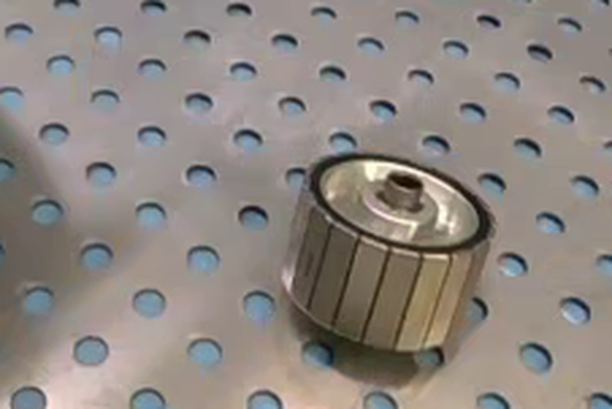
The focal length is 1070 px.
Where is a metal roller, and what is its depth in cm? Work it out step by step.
Pixel: (391, 237)
Edges: (297, 219), (474, 285)
Size in pixels = sqrt((474 - 297)^2 + (285 - 219)^2) = 189 px
Actual size ≈ 3.5 cm
Depth = focal length * actual size / size in pixels = 1070 * 3.5 / 189 = 19.8 cm
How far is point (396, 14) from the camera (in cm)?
27.8
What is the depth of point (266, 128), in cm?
24.7
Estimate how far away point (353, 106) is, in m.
0.254
